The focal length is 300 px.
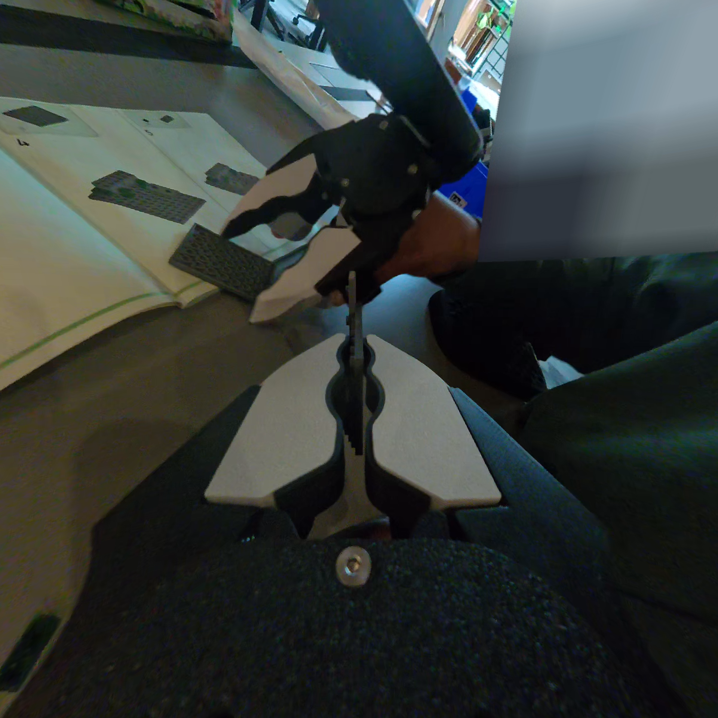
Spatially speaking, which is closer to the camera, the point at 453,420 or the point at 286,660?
the point at 286,660

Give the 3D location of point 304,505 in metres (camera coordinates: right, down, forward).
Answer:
(-0.012, 0.033, 0.068)

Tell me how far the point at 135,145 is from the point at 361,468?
0.30 meters

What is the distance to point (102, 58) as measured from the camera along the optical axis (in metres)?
0.28

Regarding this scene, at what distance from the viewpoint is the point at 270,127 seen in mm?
385

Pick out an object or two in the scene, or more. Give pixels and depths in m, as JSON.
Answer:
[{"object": "grey table", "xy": [116, 408], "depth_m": 0.148}, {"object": "thin grey lego plate", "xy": [352, 295], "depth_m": 0.141}, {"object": "blue bin", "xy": [466, 190], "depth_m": 0.599}]

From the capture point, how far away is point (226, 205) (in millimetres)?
261

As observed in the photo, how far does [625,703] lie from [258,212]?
0.26 m

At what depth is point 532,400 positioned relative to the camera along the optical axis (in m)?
0.36

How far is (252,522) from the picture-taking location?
60 millimetres

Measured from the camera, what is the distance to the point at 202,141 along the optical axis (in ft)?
0.96

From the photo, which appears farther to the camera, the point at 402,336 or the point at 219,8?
the point at 219,8

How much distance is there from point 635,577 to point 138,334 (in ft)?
1.04

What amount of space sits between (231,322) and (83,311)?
0.08 metres

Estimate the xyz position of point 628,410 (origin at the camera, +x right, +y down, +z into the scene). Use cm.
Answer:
(22.1, 4.2, 24.8)

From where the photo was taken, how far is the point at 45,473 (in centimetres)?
12.4

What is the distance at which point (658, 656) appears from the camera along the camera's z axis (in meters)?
0.15
